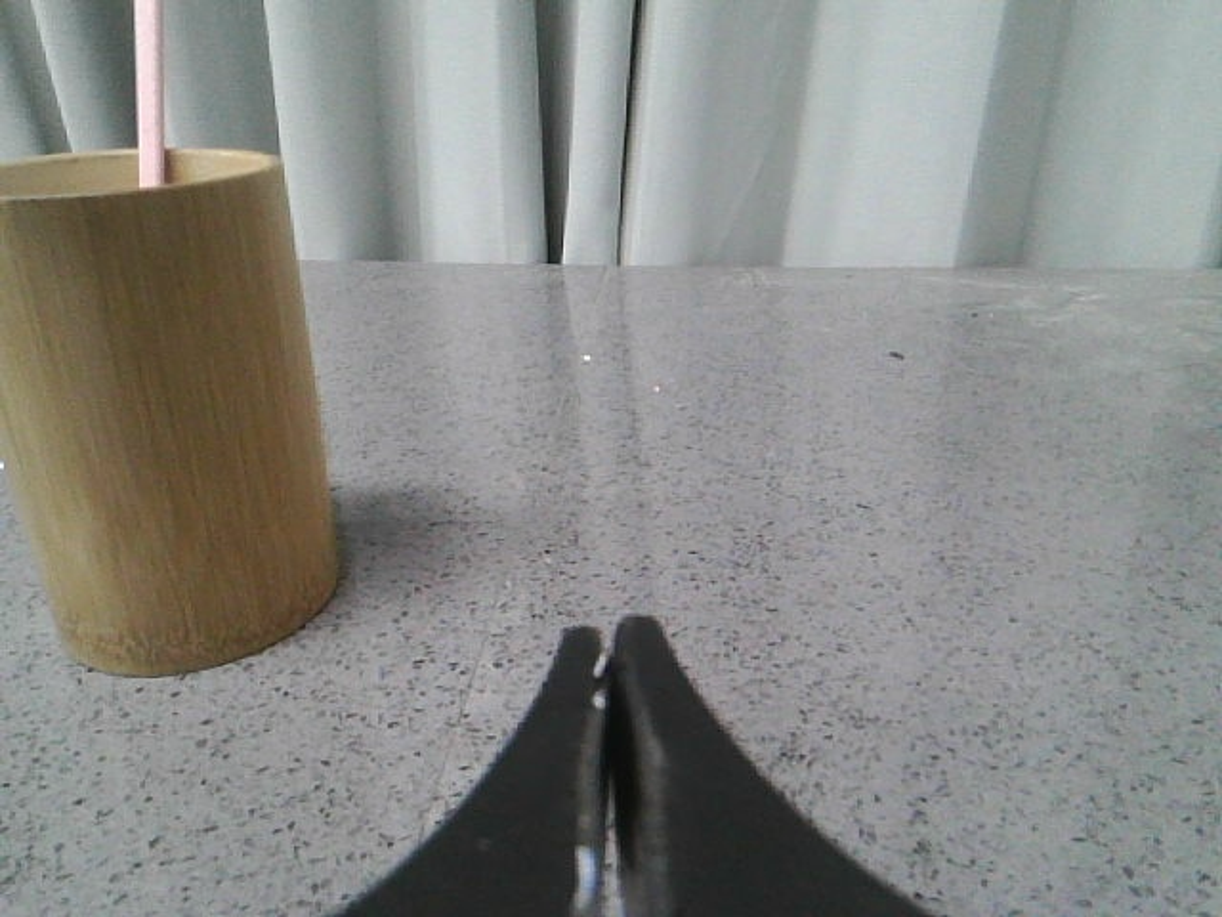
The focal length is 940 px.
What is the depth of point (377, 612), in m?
0.282
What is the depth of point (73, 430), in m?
0.225
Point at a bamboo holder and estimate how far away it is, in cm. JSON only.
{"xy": [163, 453], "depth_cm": 23.1}
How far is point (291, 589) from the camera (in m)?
0.268
